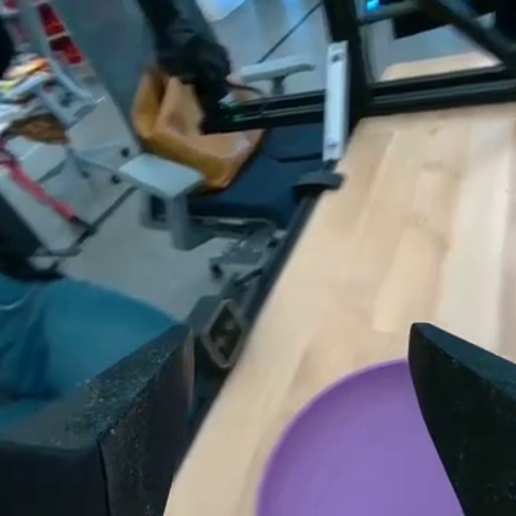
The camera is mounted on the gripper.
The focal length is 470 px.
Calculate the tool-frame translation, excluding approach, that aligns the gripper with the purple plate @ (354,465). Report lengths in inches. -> 1.9 inches to the right / 6.5 inches down
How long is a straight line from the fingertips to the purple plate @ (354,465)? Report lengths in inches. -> 8.6 inches
